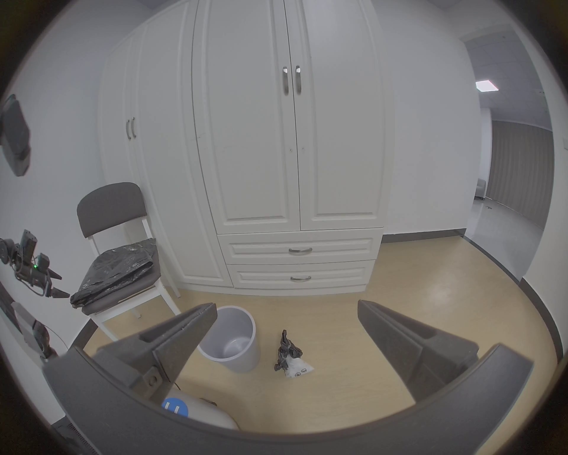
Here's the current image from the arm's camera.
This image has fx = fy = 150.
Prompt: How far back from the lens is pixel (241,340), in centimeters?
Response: I'd estimate 62.3 cm.

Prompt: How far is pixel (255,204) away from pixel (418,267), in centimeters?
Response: I get 128.7 cm.

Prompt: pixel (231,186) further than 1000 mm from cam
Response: No

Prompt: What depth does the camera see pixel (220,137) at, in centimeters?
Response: About 51.8 cm from the camera.

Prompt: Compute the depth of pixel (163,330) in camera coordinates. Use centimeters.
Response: Roughly 4.8 cm from the viewpoint.

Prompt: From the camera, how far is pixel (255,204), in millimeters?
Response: 634 mm or so.

